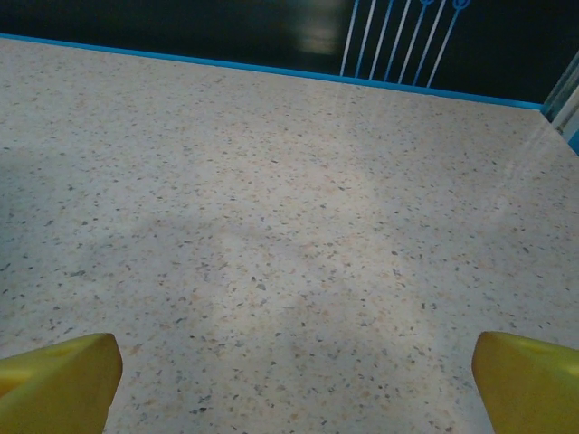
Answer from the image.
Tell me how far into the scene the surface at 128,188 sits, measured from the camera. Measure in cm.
24.4 cm.
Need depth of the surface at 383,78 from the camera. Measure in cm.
43.9 cm.
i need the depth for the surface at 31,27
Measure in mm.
417 mm.
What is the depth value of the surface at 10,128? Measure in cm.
27.5 cm.
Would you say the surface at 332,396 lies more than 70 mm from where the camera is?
Yes.
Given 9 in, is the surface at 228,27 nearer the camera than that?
No.
